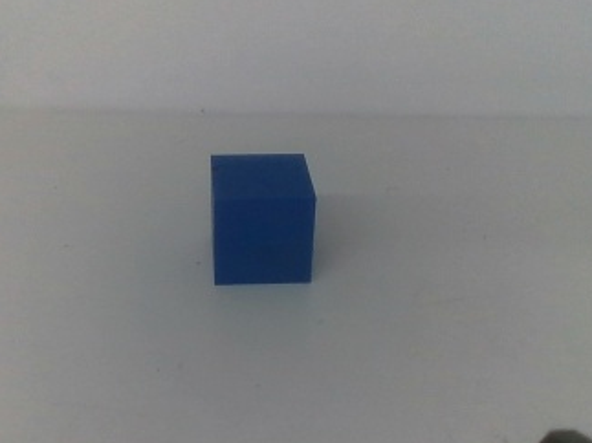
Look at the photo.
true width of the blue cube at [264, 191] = 5.0 cm
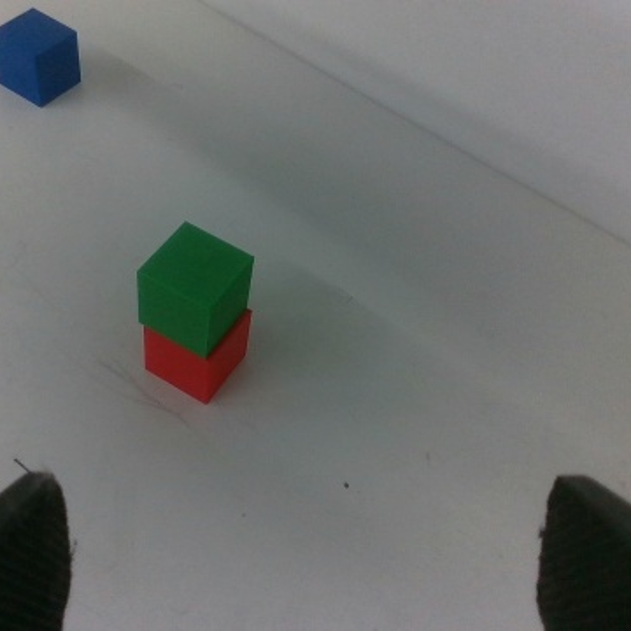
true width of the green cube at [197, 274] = 6.6 cm
